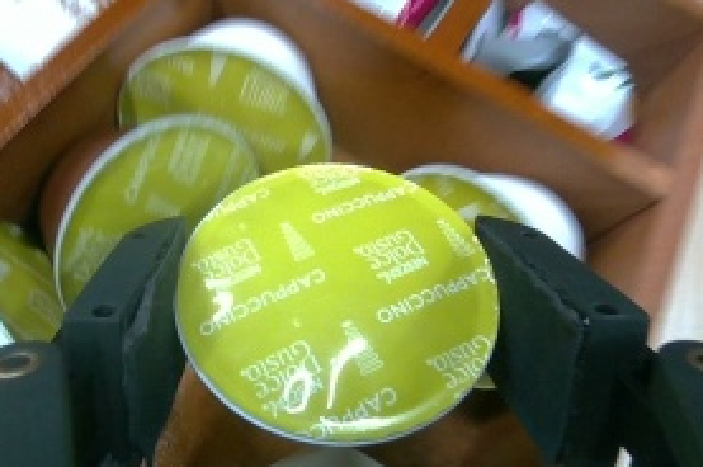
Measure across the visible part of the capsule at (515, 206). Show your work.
Actual span ≈ 4.2 cm
Edge pixels: (408, 171), (577, 227)
Span in the image = √((577 − 408)² + (227 − 171)²) = 178 px
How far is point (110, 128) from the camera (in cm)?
13.2
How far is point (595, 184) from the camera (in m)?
0.126
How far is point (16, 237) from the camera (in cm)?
11.4
